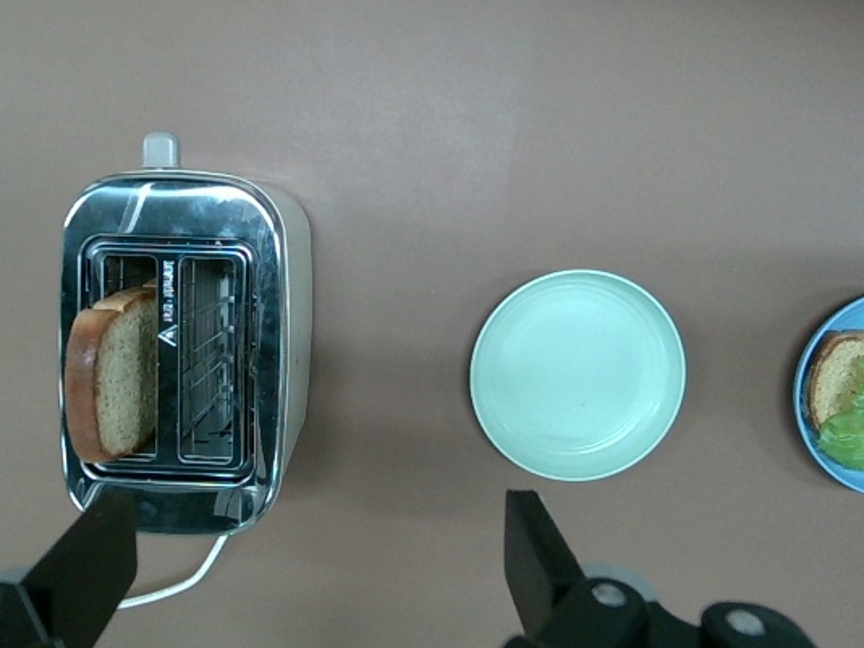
<question>What's the minimum gripper opening that fits around the plate @ (578, 357) in centimetres?</question>
<answer>Roughly 19.6 centimeters.</answer>
<question>how far apart the lettuce @ (848, 433) and the plate @ (578, 357)
Use centimetres.</question>
<answer>roughly 25.4 centimeters</answer>
<question>For this image, determine the depth of the toast @ (110, 344). Use centimetres.</question>
<answer>The camera is 38.3 centimeters from the toast @ (110, 344).</answer>
<question>camera to the plate @ (578, 357) distance pls
Use centimetres.</question>
<answer>Somewhere near 58.6 centimeters.</answer>
